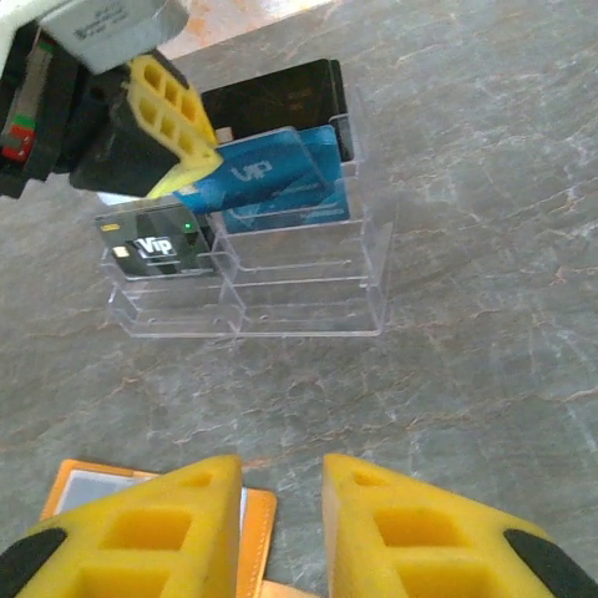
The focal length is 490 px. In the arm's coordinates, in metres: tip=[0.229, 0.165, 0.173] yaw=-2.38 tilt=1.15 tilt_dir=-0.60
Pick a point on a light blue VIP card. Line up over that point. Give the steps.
Light blue VIP card: at (264, 165)
Going straight down, the gripper lands at: (442, 578)
Gap right in the picture ≈ -0.038 m
Gap up in the picture ≈ 0.182 m
Picture right, in the arm's axes = (cos(yaw), sin(yaw)) = (cos(-2.38), sin(-2.38)) = (-0.724, -0.690)
Picture up, in the arm's axes = (-sin(yaw), cos(yaw)) = (0.690, -0.724)
Move = gap right · picture right + gap up · picture up = -0.038 · (-0.724, -0.690) + 0.182 · (0.690, -0.724) = (0.153, -0.106) m
Goal = tip + move = (0.229, 0.165) + (0.153, -0.106) = (0.382, 0.059) m
Distance to move = √(0.153² + (-0.106)²) = 0.186 m
Already lined up (within 0.02 m)? 0.186 ≥ 0.02, so no
